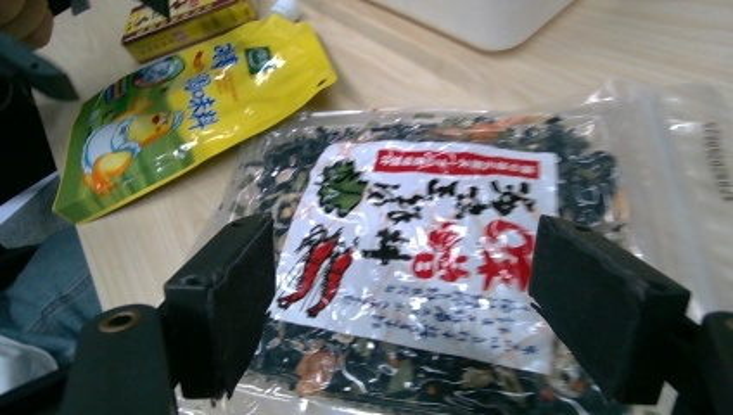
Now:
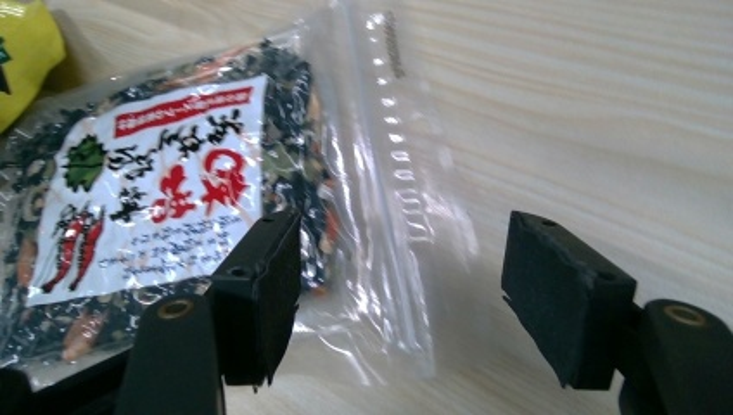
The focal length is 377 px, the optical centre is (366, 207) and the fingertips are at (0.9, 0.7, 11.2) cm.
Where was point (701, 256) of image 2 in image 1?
out of view
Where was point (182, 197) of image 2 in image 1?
[454, 260]
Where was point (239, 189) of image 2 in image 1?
[527, 273]
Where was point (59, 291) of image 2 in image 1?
[295, 311]
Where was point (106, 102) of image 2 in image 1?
[367, 132]
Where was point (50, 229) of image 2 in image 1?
[296, 243]
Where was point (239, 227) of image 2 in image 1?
[527, 318]
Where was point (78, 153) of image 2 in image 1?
[333, 174]
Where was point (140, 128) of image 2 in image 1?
[405, 170]
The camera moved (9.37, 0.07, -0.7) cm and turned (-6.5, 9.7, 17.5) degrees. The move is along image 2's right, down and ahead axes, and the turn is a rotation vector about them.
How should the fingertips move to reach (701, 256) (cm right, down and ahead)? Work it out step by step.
In image 1: out of view, so can't triangulate
Estimated depth: about 12.5 cm
Right of the camera = (x - centre x) * depth / focal length = (701 - 366) * 12.5 / 377 = 11.1 cm
Down from the camera = (y - centre y) * depth / focal length = (256 - 207) * 12.5 / 377 = 1.6 cm
From the fingertips = (right, down, depth) - fingertips = (11.1, 1.6, 12.5) - (0.9, 0.7, 11.2) = (10.2, 0.9, 1.3) cm
Would the fingertips close on that exact spot? no
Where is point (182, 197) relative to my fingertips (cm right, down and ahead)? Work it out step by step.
In image 1: (454, 260)
Lens distortion: small
Corrected for the turn = (454, 260) rotated by (6.5, -9.7, -17.5) degrees = (394, 198)
Parallax in x = 394 - 182 = 212 px
Pixels from centre = 394 - 366 = 28 px
Depth = (focal length * move right - pixels from centre * move ahead) / parallax = (377 * 9.37 - 28 * (-0.7)) / 212 = (3532.49 - (-19.6)) / 212 = 3552.09 / 212 = 16.8 cm
Right of the camera = (x - centre x) * depth / focal length = (182 - 366) * 16.8 / 377 = -8.2 cm
Down from the camera = (y - centre y) * depth / focal length = (197 - 207) * 16.8 / 377 = -0.4 cm
From the fingertips = (right, down, depth) - fingertips = (-8.2, -0.4, 16.8) - (0.9, 0.7, 11.2) = (-9.1, -1.1, 5.6) cm
Would the fingertips close on that exact spot? no
